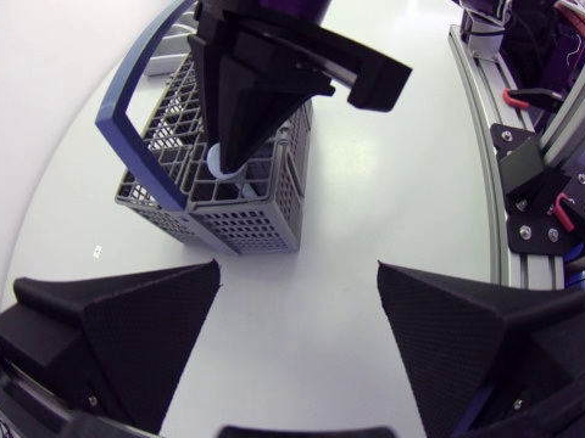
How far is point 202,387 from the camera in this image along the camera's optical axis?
24.1 cm

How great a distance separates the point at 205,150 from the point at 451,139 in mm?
293

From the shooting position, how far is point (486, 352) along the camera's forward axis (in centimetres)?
4.0

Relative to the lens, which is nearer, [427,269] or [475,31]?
[427,269]

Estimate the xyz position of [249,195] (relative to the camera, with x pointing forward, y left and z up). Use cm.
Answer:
(18.7, 3.0, 1.6)

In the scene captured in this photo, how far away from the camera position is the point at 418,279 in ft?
0.239

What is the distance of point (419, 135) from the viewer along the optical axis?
1.027ft

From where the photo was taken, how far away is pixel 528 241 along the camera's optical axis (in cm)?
19.1

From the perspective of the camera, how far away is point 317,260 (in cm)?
27.6

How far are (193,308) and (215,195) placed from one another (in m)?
0.110

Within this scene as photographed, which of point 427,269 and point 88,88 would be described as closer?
point 427,269

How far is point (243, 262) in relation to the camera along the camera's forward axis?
29.1 cm

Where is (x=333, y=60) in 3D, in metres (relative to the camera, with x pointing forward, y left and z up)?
(0.087, -0.014, 0.057)

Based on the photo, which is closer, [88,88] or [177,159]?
[177,159]

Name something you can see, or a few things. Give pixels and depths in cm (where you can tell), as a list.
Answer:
- grey mesh cutlery basket (254, 222)
- pale blue utensil (215, 159): 16.4 cm

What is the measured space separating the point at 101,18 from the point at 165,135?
2.400ft

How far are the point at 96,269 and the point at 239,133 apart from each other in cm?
34.5

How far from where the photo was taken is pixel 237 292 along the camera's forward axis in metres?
0.278
